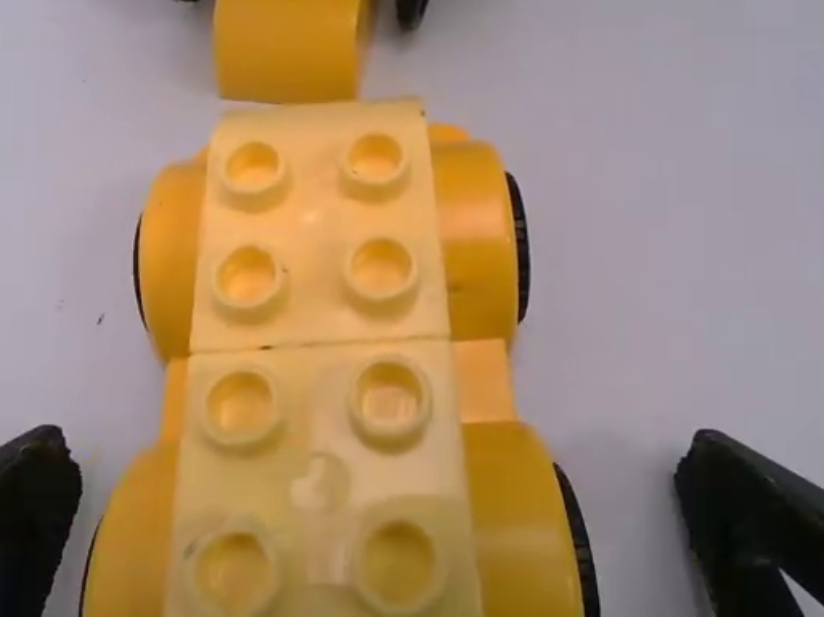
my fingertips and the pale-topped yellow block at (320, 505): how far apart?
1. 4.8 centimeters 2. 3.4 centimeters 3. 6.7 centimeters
2
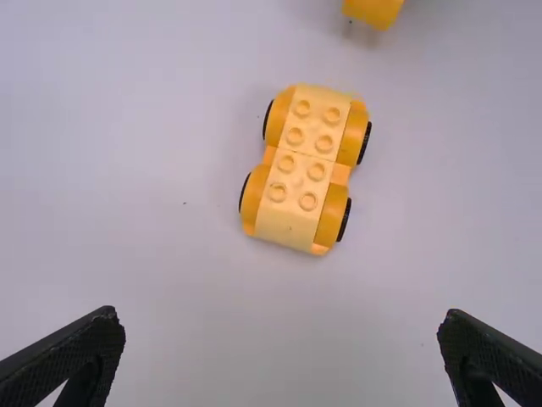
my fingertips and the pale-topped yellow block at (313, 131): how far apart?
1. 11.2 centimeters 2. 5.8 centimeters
1
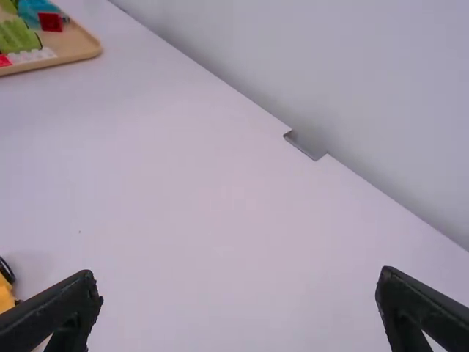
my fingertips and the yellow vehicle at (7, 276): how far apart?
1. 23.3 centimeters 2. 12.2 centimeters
1
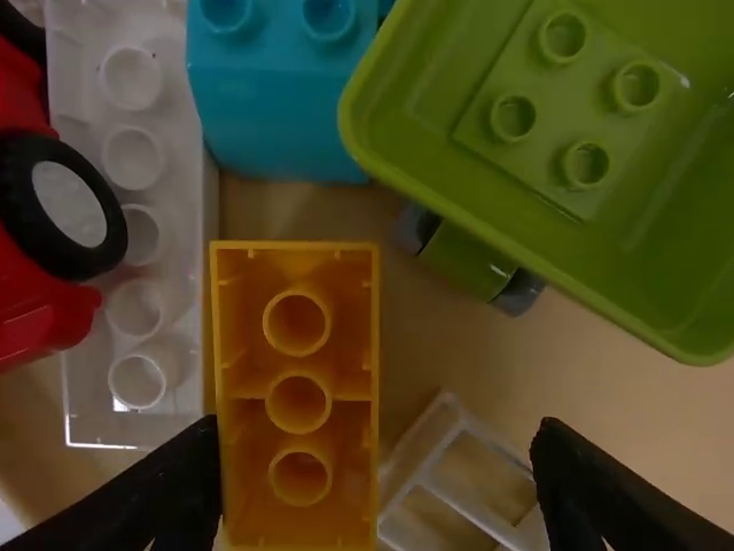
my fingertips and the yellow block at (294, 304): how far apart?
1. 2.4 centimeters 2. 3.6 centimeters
2
